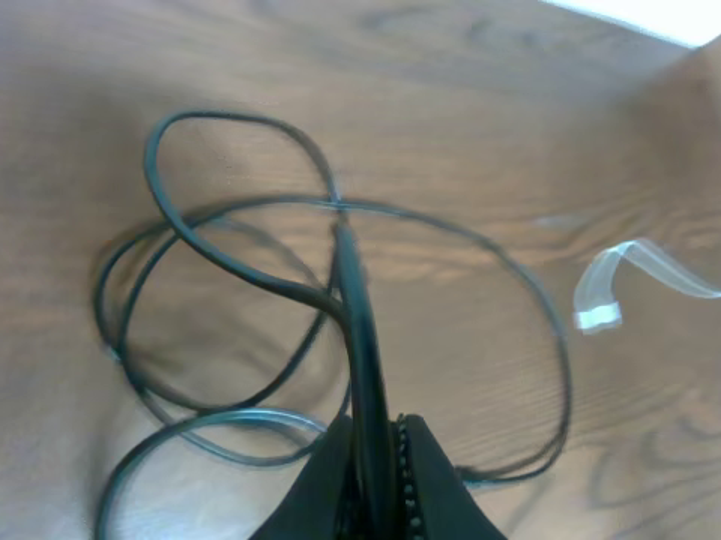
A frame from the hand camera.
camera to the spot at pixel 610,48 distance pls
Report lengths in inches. 26in.
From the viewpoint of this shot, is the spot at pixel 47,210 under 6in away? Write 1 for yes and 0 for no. 0
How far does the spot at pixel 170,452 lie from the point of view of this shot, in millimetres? 279mm.
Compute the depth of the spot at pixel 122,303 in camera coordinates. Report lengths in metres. 0.29m.
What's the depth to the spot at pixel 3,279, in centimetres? 27cm.
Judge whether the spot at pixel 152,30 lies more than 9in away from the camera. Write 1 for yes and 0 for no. 1
